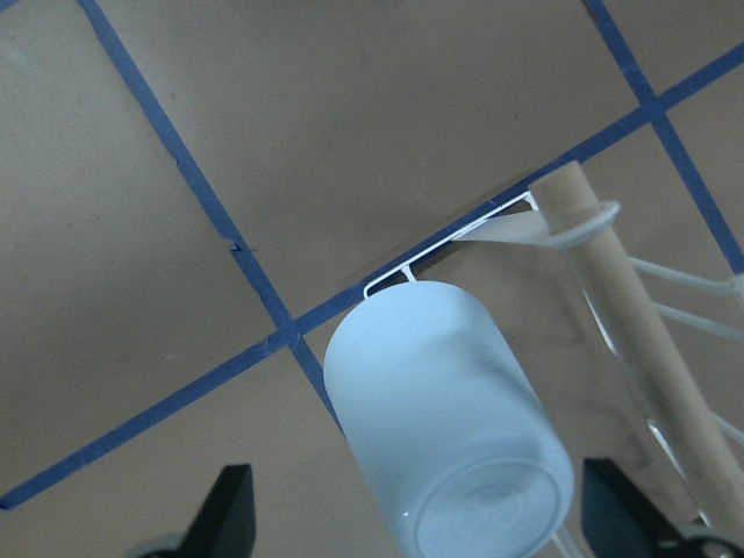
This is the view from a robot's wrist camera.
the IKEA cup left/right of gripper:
right
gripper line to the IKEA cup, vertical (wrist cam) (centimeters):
up 1.1
